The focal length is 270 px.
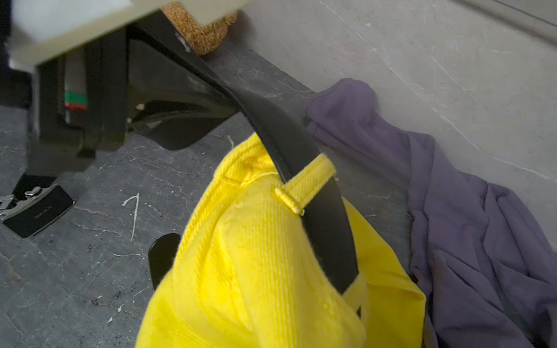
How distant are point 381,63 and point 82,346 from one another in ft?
1.738

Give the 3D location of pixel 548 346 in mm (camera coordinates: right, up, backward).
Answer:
(292, -173, -251)

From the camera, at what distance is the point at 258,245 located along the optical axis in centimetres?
9.1

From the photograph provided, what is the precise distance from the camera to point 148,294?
1.036 ft

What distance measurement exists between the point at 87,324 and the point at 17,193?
18.7 centimetres

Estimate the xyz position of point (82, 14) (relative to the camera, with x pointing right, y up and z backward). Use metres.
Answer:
(-0.054, 0.041, -0.083)

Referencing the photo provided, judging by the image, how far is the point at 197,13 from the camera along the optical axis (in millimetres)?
81

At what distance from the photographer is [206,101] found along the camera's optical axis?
15.5 centimetres

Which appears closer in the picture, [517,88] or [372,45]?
[517,88]

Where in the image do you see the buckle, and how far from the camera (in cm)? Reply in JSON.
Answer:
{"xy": [37, 211], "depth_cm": 35.5}

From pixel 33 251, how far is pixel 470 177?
61.9 centimetres

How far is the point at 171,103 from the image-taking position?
149mm

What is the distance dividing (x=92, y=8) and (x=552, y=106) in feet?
1.497

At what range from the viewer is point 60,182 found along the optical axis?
39.9 centimetres

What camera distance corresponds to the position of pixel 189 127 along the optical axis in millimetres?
174

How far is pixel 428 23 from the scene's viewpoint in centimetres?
37.0

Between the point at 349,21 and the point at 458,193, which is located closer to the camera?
the point at 458,193

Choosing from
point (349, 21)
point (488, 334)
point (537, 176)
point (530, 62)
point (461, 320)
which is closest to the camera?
point (488, 334)
